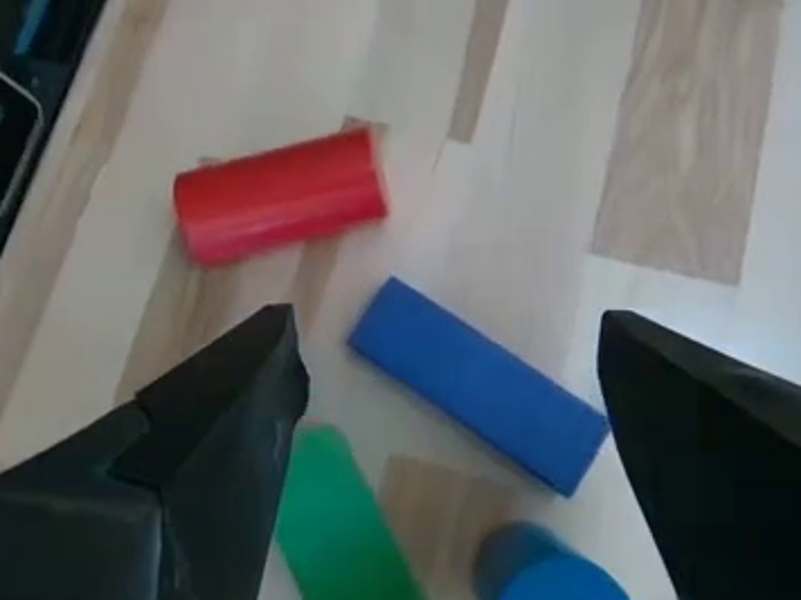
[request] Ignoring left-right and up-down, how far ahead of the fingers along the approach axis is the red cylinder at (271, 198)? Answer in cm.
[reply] 10.4 centimetres along the approach axis.
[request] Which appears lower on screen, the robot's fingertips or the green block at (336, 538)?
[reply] The green block at (336, 538) is lower in the image.
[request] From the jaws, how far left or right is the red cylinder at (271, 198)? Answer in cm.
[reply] From here, 4.4 centimetres left.
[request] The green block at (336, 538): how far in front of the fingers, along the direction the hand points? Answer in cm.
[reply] Close to 6.1 centimetres.
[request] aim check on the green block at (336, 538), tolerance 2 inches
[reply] no
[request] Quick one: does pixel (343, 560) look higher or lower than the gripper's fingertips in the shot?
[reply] Pixel (343, 560) is lower in the shot.
